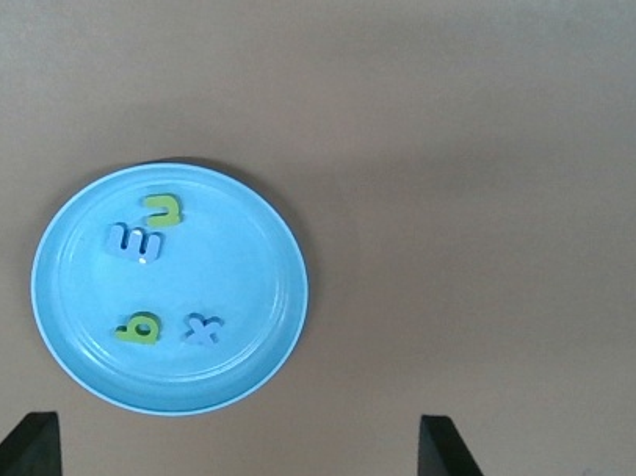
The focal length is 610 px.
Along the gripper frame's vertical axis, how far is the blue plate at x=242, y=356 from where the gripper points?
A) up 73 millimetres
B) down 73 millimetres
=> B
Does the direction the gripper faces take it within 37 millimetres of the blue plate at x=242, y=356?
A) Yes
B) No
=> B
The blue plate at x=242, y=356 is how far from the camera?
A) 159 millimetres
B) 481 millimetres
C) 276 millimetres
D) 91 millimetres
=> B
